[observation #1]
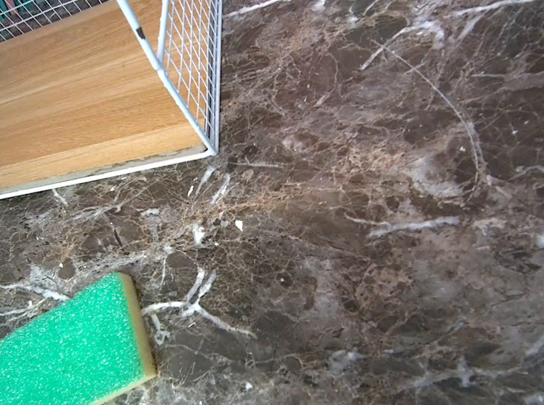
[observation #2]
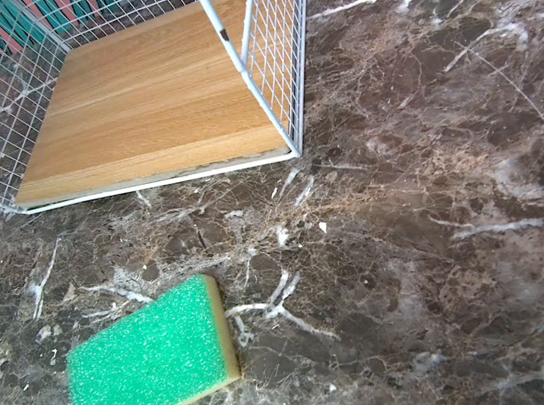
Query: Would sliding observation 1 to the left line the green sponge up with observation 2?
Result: no
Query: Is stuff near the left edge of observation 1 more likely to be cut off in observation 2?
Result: no
